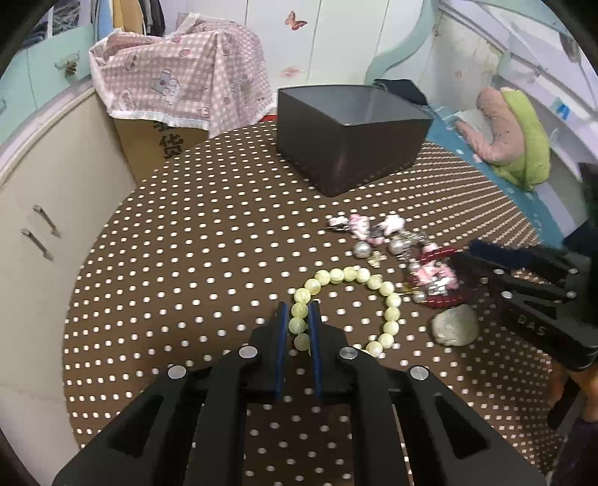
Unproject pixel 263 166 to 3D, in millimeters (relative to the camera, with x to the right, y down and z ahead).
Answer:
(-35, -81, 210)

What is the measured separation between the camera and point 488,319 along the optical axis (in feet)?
0.450

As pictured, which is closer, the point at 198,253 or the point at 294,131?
the point at 198,253

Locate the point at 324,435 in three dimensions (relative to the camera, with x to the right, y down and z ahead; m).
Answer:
(0.013, 0.098, 0.093)

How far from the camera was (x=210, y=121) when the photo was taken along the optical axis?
548mm

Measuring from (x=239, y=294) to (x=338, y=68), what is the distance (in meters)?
1.547

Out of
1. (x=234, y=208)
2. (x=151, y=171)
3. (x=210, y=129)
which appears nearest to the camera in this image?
(x=234, y=208)

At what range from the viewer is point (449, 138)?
1.039 meters

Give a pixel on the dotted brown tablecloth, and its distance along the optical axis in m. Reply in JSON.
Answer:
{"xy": [186, 261], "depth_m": 0.144}

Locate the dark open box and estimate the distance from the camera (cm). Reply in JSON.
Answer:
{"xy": [347, 138], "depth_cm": 14.5}

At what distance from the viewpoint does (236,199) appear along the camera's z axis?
0.593 ft

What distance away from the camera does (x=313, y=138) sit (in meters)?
0.168

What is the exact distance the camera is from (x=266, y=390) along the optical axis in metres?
0.065

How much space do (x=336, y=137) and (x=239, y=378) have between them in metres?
0.153

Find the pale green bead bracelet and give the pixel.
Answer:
(355,295)

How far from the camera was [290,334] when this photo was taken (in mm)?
126

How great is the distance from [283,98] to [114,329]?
0.737 ft

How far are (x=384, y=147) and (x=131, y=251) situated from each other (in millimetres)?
225

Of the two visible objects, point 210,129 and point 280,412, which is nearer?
point 280,412

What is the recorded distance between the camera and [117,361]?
98 millimetres
